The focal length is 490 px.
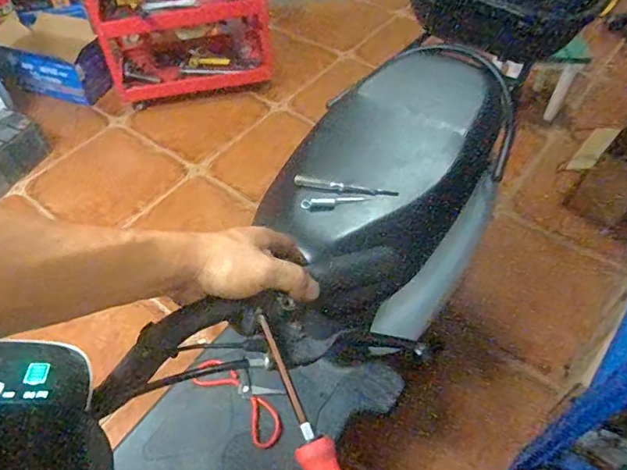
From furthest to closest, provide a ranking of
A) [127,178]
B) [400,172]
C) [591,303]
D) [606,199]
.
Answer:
[127,178]
[606,199]
[591,303]
[400,172]

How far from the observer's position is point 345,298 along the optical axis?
0.790 meters

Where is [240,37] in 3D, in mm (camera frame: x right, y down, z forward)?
(-315, -845, 2081)

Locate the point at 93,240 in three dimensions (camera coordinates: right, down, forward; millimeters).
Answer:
(-137, 4, 297)

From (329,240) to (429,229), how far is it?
0.169 metres

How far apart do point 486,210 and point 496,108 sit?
0.178m

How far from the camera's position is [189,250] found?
0.349 metres

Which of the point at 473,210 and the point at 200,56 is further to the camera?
the point at 200,56

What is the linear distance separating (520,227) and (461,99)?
85.5 cm

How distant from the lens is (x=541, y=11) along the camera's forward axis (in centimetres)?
91.4

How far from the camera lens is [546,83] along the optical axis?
1.776 metres

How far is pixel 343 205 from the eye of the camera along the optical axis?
0.784 metres

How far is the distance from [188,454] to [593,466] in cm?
86.3

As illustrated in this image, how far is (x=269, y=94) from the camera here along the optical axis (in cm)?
204.2

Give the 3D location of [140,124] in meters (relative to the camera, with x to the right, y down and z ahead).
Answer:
(-0.698, -0.447, 1.938)

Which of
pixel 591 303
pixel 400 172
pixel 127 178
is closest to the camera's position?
pixel 400 172

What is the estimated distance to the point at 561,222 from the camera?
1.535 m

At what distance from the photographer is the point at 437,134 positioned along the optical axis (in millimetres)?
840

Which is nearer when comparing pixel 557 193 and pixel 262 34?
pixel 557 193

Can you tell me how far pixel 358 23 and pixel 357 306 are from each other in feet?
6.142

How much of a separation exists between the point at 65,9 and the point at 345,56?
50.48 inches

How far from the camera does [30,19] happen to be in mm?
2057

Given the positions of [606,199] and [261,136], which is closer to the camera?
[606,199]
